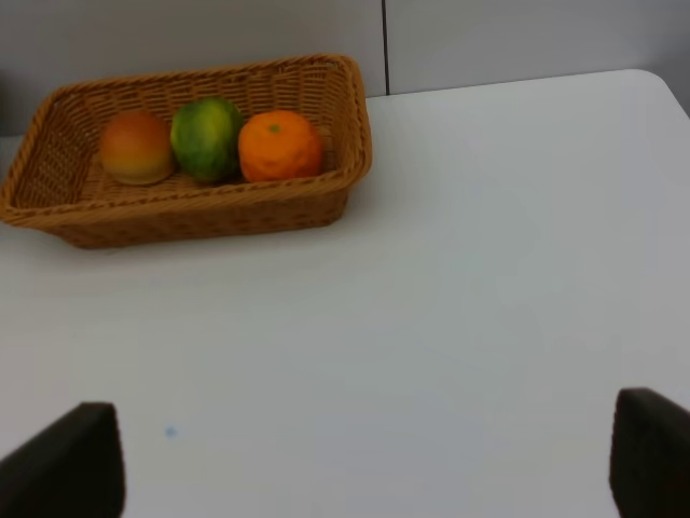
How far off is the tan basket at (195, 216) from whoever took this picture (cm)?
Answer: 51.0 cm
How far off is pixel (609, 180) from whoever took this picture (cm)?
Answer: 55.2 cm
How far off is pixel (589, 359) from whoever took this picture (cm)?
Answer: 43.5 cm
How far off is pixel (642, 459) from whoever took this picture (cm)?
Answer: 10.7 cm
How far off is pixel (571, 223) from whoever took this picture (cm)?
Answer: 52.3 cm
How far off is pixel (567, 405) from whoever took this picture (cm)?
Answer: 41.4 cm
